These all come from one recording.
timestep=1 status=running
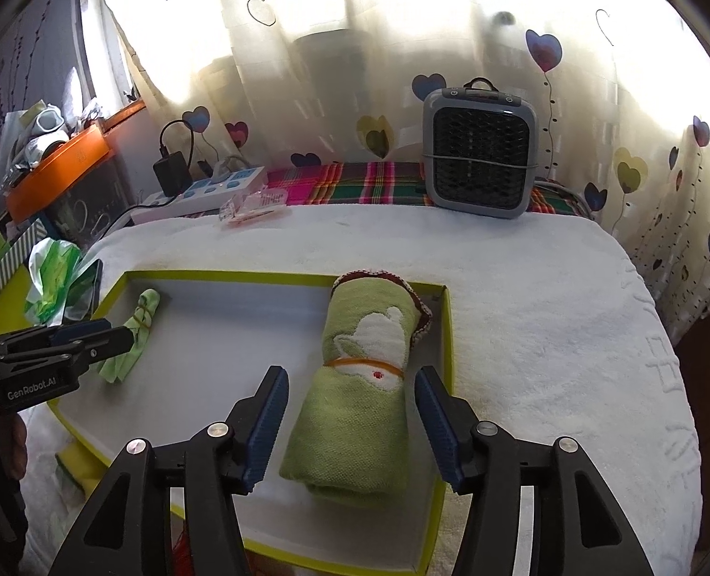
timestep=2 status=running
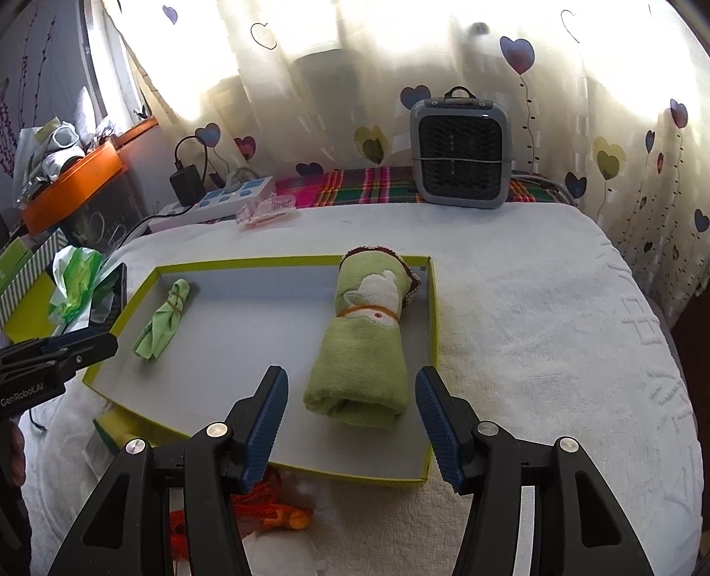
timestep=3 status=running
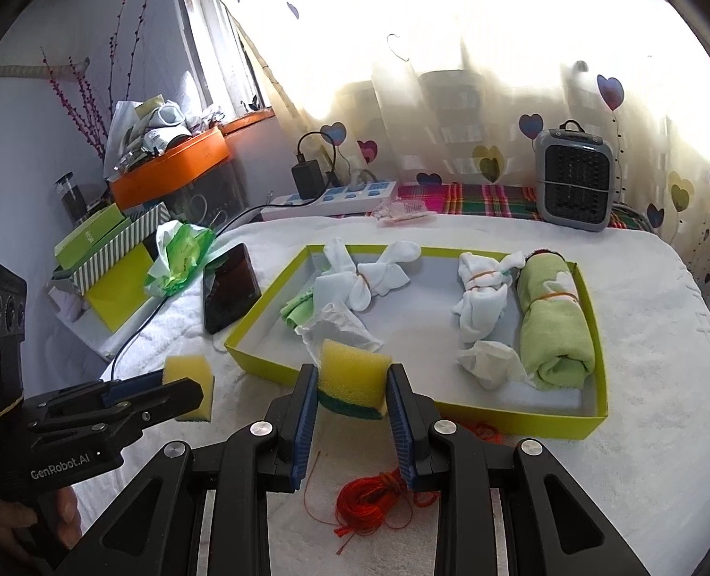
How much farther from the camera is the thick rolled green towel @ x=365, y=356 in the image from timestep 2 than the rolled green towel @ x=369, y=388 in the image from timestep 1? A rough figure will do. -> 3cm
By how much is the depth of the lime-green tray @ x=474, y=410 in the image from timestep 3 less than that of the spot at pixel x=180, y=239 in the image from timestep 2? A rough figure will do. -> 24cm
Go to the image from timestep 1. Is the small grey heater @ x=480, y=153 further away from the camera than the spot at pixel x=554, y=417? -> yes
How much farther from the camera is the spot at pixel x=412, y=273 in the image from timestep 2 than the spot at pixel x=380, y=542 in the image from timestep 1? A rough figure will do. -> 11cm
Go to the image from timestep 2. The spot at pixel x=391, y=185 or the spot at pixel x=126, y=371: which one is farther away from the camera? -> the spot at pixel x=391, y=185
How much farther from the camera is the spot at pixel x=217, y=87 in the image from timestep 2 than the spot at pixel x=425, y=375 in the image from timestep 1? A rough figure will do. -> 27cm
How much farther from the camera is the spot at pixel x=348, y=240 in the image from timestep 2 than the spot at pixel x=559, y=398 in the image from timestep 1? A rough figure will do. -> 17cm
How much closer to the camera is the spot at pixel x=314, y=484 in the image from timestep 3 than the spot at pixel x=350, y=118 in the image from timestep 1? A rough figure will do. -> 22cm
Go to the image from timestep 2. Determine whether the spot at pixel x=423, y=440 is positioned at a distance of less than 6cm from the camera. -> no
